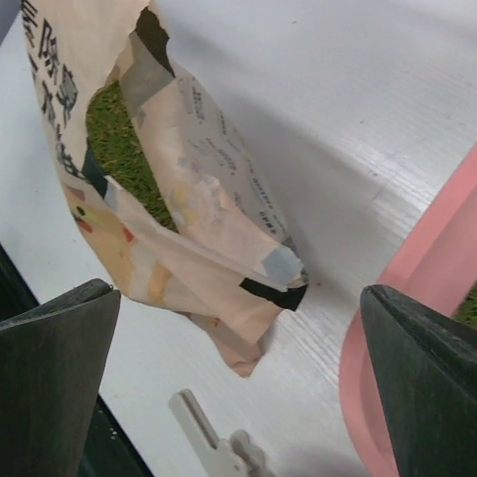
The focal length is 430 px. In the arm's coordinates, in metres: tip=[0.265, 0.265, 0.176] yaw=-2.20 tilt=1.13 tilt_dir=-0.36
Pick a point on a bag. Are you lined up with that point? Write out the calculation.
Bag: at (218, 272)
Going straight down, the gripper lands at: (271, 293)
Offset right in the image ≈ -0.022 m
Offset up in the image ≈ 0.009 m
Image right, in the arm's axes = (cos(yaw), sin(yaw)) = (cos(-2.20), sin(-2.20)) = (-0.589, -0.808)
Image up, in the arm's axes = (-sin(yaw), cos(yaw)) = (0.808, -0.589)
Move = offset right × image right + offset up × image up = -0.022 × (-0.589, -0.808) + 0.009 × (0.808, -0.589) = (0.020, 0.012) m
Target = tip + move = (0.265, 0.265) + (0.020, 0.012) = (0.285, 0.277) m
Distance to move = √(0.020² + 0.012²) = 0.023 m
Lined up (within 0.02 m)? 0.023 ≥ 0.02, so no
